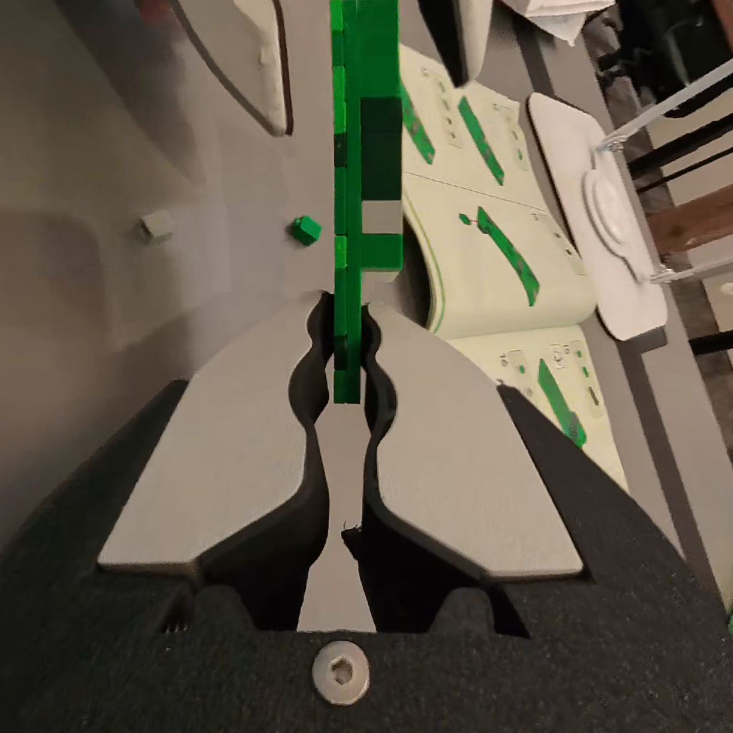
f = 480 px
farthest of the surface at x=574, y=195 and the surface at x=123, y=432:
The surface at x=574, y=195
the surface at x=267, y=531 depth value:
2.7 inches
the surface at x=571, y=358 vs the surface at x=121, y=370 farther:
The surface at x=571, y=358
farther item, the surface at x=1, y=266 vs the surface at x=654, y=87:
The surface at x=654, y=87
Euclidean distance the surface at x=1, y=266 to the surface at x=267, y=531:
4.8 inches
